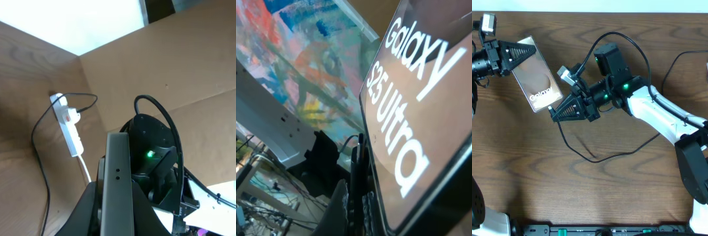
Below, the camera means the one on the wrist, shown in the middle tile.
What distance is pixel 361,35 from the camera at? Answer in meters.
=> 0.801 m
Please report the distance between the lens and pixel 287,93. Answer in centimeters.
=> 123.7 cm
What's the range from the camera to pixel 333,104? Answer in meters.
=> 1.155 m
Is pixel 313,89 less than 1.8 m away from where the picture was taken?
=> yes
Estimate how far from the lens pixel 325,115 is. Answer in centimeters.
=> 125.5 cm
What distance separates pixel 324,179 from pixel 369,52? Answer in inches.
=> 24.0 in
